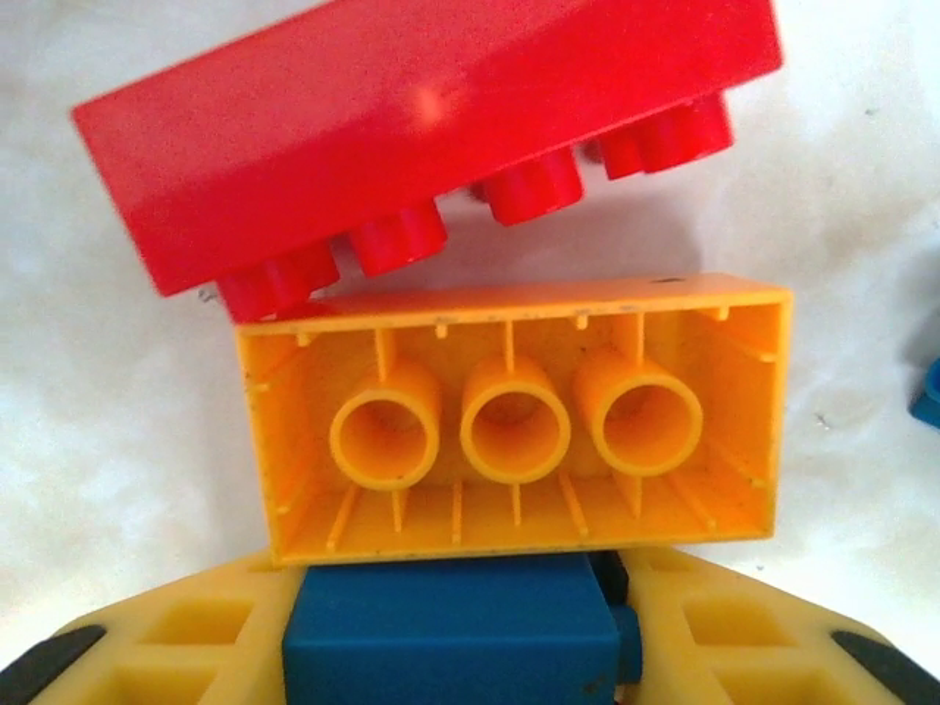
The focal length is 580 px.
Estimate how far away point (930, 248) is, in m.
0.09
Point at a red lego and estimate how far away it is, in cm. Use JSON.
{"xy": [328, 124], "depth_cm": 5.3}
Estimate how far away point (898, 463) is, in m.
0.09
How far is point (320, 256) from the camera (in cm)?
6.3
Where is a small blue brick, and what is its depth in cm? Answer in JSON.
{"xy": [517, 630], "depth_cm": 6.4}
